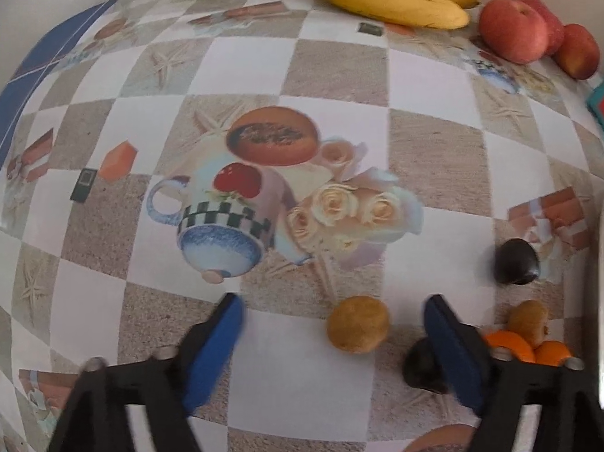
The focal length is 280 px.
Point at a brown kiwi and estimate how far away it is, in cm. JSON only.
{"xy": [358, 324], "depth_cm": 10.2}
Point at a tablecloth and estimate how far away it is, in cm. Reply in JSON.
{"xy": [344, 71], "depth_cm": 16.5}
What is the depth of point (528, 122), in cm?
17.2
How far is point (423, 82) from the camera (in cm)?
16.8
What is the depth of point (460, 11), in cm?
17.5
